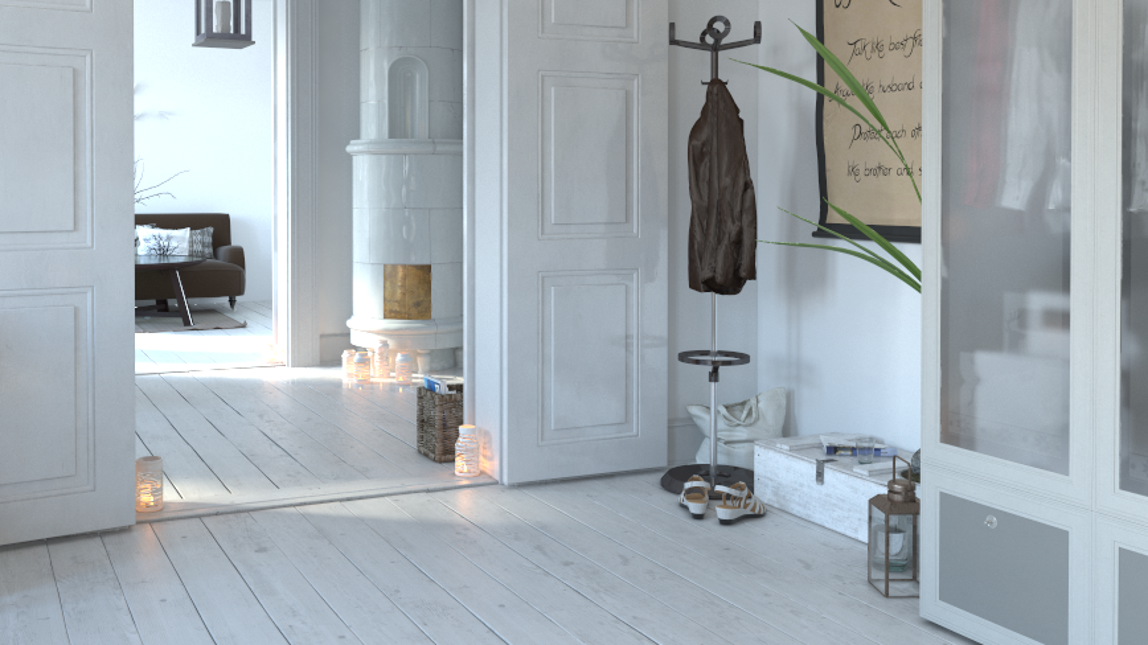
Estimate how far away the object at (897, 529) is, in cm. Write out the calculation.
Endpoints: (894, 476), (893, 596)
True size ≈ 31.8 cm
Apparent size = √((894 - 893)² + (596 - 476)²) = 120 px
Focal length ≈ 1170 px
Depth = focal length × true size / apparent size = 1170 × 31.8 / 120 = 310.1 cm
